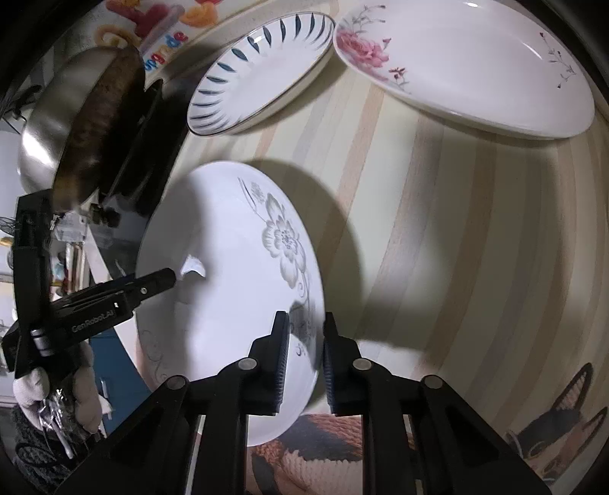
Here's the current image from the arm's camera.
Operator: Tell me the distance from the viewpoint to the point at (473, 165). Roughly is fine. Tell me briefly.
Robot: Roughly 11 centimetres.
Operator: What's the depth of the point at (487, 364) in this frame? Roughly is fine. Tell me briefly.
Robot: I'd say 10 centimetres.
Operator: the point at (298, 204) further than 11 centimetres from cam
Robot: yes
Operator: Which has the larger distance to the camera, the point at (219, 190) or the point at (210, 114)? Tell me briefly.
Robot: The point at (210, 114) is the more distant one.
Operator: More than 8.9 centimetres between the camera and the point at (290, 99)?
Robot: yes
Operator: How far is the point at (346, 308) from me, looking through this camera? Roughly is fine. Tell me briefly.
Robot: Depth: 14 centimetres.
